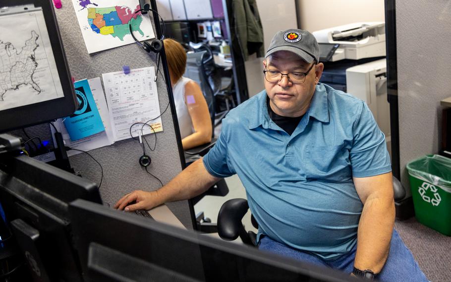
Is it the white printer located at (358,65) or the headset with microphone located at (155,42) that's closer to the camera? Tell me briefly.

The headset with microphone is in front.

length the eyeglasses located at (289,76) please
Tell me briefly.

Probably 0.16 m.

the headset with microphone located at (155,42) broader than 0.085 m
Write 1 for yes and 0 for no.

1

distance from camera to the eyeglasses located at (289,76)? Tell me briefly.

About 2.33 m from the camera.

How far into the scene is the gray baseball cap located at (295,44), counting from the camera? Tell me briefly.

That's 2.30 m.

